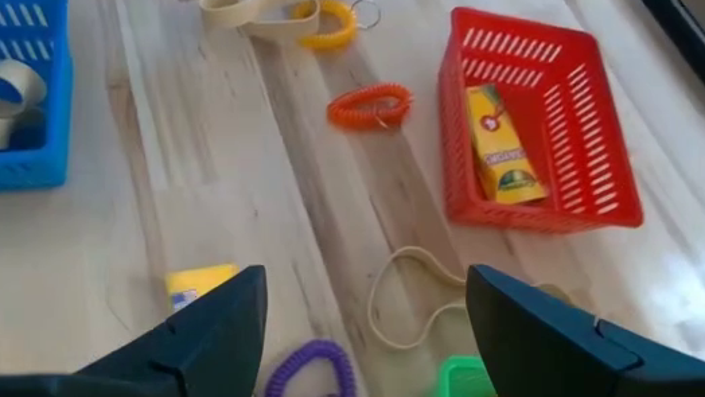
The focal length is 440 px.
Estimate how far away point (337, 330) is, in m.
0.254
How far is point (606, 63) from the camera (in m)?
0.397
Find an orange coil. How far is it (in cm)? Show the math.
Location: (359, 111)
Opposite edges: (327, 109), (409, 105)
Size in the image = √((409 − 327)² + (109 − 105)²) = 82 px
Real size ≈ 6.0 cm
Depth = focal length × real size ÷ size in the image = 440 × 6.0 ÷ 82 = 32.2 cm
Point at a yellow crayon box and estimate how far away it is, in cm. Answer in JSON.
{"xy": [506, 172], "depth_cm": 29.7}
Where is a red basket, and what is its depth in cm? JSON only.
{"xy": [530, 57], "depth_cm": 33.0}
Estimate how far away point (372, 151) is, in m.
0.308
